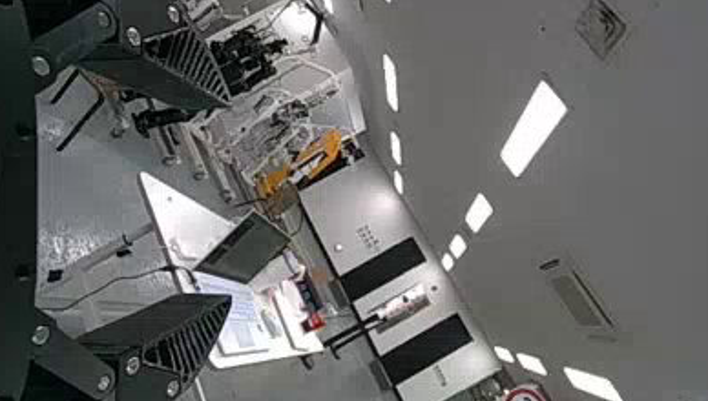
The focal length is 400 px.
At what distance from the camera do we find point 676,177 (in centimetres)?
197.7

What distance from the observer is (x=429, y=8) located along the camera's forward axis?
11.774ft

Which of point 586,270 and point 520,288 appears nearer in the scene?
point 586,270

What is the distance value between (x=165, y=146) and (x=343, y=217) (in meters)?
5.483

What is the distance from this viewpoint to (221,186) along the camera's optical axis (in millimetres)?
4454

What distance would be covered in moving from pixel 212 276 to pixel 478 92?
3.079 m

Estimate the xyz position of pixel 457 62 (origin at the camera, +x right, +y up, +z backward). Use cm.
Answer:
(96.3, 128.8, -365.0)

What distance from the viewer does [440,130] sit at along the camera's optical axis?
4.986m

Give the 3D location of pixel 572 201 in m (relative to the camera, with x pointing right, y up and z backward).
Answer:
(1.695, -0.007, -3.005)

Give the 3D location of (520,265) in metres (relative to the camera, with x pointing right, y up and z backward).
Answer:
(2.025, -0.786, -4.723)

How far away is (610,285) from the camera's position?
308.3 centimetres

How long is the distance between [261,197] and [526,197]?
388.4 centimetres

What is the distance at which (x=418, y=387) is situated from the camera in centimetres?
862.3

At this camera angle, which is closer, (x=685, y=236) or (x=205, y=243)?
(x=205, y=243)

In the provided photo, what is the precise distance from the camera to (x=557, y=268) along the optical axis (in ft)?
12.397

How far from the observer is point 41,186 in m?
1.863

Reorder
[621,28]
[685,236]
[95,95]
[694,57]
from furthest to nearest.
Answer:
[95,95], [685,236], [621,28], [694,57]

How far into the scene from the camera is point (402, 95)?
5.683 metres

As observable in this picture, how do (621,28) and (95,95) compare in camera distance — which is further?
(95,95)

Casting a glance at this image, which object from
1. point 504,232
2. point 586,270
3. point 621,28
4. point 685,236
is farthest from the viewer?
point 504,232

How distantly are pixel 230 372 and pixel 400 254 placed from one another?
6.375 m

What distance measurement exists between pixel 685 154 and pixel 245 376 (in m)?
2.992

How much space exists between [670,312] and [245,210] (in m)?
4.273
